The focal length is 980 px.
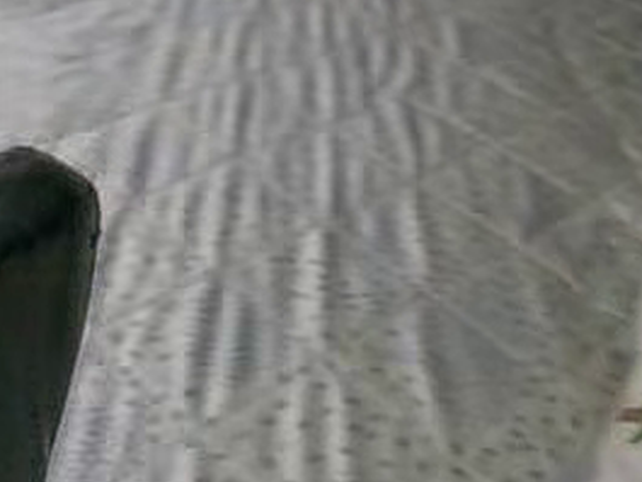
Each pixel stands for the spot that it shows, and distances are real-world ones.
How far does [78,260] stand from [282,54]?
0.79m

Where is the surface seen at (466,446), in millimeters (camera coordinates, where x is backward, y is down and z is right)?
(-553, 113, 80)

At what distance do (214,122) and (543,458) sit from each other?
36.7 centimetres

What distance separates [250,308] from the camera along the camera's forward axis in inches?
24.33

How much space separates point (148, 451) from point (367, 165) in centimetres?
30.4

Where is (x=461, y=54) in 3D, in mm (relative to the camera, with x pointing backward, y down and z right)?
(-903, -172, 130)

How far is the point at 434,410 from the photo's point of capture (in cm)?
57.1

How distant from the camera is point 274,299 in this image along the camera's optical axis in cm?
62.6

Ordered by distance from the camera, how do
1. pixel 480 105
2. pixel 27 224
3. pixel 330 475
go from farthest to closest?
pixel 480 105
pixel 330 475
pixel 27 224

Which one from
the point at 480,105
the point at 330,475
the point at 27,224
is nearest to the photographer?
the point at 27,224

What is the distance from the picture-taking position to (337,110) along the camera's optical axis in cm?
80.6

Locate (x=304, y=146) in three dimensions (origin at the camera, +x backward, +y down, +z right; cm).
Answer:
(-76.0, -7.3, -1.3)

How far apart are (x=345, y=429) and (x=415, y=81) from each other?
0.39 m

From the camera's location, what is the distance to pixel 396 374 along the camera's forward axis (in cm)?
58.9

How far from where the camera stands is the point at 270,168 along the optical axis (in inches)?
28.86

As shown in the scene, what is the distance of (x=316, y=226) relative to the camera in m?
0.69

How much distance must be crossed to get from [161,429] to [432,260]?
22.6 cm

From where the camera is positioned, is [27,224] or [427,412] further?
[427,412]

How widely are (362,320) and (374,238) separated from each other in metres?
0.08

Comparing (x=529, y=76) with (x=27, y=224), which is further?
(x=529, y=76)

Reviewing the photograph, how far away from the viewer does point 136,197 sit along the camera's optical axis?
690 mm

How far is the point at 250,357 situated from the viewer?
588mm

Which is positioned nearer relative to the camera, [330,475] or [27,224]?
[27,224]
